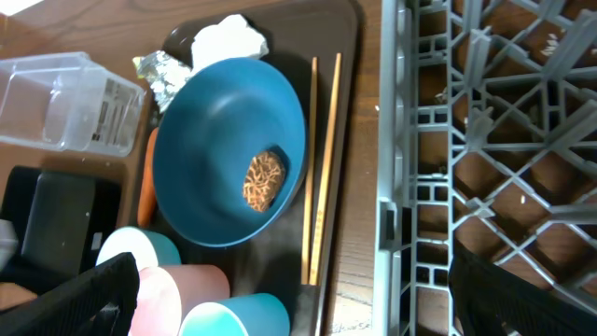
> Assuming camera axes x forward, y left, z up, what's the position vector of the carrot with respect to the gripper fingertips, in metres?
0.310, 0.204, -0.016
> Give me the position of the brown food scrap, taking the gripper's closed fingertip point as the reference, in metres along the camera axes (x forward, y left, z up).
0.222, 0.031, 0.027
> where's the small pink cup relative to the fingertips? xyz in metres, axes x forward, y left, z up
0.176, 0.106, -0.075
